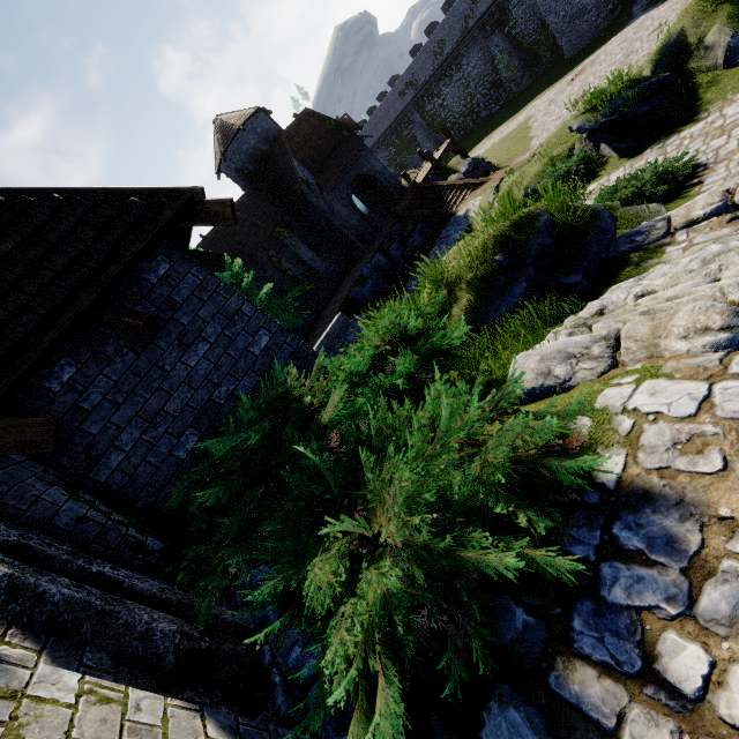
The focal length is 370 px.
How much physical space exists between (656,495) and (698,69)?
15.1 metres

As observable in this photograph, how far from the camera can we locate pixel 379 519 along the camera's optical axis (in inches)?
85.4

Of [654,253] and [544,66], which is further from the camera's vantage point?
[544,66]

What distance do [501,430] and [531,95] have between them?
43.6 meters

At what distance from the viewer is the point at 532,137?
26.6 m

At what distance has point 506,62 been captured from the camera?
37156 mm

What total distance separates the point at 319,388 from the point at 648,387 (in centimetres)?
296

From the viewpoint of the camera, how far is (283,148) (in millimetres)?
25109

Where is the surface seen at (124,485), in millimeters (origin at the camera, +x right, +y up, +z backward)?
(-2809, -1329, -4230)

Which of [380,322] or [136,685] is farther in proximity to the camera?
[380,322]

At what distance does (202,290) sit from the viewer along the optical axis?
4785mm

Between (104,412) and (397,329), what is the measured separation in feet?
11.4

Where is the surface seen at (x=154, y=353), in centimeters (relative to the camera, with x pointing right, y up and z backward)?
(-260, 19, -447)

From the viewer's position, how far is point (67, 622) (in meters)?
2.08

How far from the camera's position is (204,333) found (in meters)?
4.76

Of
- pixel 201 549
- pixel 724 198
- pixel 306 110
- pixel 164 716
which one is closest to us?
pixel 164 716

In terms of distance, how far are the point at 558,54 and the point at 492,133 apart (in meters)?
9.45

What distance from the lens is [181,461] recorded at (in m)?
4.53

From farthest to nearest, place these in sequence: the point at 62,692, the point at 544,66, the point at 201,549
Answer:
the point at 544,66 → the point at 201,549 → the point at 62,692

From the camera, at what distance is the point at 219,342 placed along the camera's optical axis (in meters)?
4.84

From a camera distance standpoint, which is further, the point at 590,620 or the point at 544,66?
the point at 544,66

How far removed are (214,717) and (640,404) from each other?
2.74 m

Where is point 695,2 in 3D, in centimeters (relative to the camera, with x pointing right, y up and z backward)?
(968, 1088, -1097)
